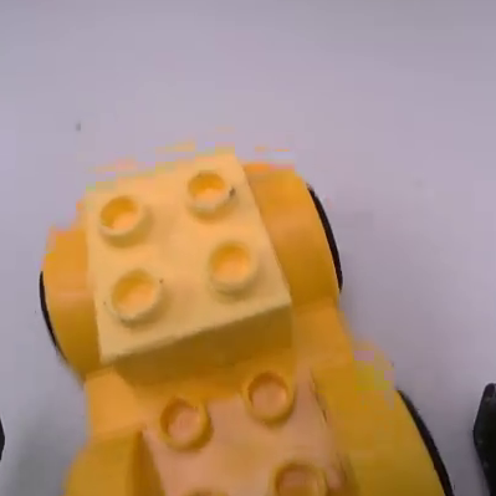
Would it be false to say the paler studded block at (179, 256) is to the left of the yellow car at (303, 320) from the camera's view?
no
In image terms, which way, left or right, should the gripper shift to go from the yellow car at (303, 320) over to the paler studded block at (179, 256)?
left
